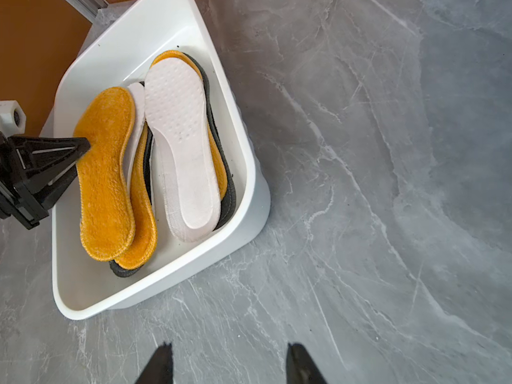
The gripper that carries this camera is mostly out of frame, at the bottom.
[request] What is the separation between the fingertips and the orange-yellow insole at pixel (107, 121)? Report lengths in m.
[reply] 0.38
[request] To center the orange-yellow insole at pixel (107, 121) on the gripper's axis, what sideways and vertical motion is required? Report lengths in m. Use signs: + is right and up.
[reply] (-0.16, -0.04)
